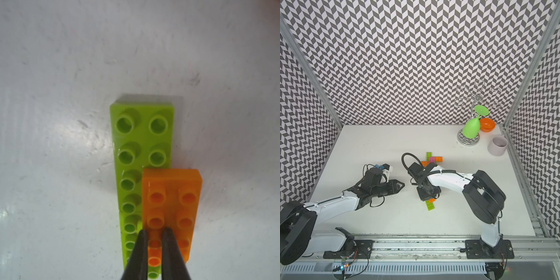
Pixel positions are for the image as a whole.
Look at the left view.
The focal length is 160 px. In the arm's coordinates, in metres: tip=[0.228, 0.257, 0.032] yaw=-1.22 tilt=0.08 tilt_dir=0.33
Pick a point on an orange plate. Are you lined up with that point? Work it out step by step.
Orange plate: at (171, 200)
Spot straight below the gripper: (146, 208)
Gap right in the picture: about 0.012 m
Gap up in the picture: about 0.024 m
Picture right, in the arm's axes = (cos(yaw), sin(yaw)) = (cos(-1.22), sin(-1.22)) = (0.344, -0.939)
Picture up, in the arm's axes = (-sin(yaw), cos(yaw)) = (0.939, 0.344)
Move = gap right * picture right + gap up * picture up = 0.012 * (0.344, -0.939) + 0.024 * (0.939, 0.344) = (0.027, -0.003) m
New position = tip + move = (0.228, 0.257) + (0.027, -0.003) = (0.255, 0.254) m
Length of the move = sqrt(0.027^2 + (-0.003)^2) = 0.027 m
Lined up (within 0.02 m)? 0.027 >= 0.02, so no
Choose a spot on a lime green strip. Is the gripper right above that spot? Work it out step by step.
Lime green strip: at (142, 136)
Spot straight below the gripper: (146, 208)
Gap right in the picture: about -0.004 m
Gap up in the picture: about 0.056 m
Picture right, in the arm's axes = (cos(yaw), sin(yaw)) = (cos(-1.22), sin(-1.22)) = (0.344, -0.939)
Picture up, in the arm's axes = (-sin(yaw), cos(yaw)) = (0.939, 0.344)
Move = gap right * picture right + gap up * picture up = -0.004 * (0.344, -0.939) + 0.056 * (0.939, 0.344) = (0.051, 0.023) m
New position = tip + move = (0.228, 0.257) + (0.051, 0.023) = (0.279, 0.280) m
Length of the move = sqrt(0.051^2 + 0.023^2) = 0.056 m
Lined up (within 0.02 m)? 0.056 >= 0.02, so no
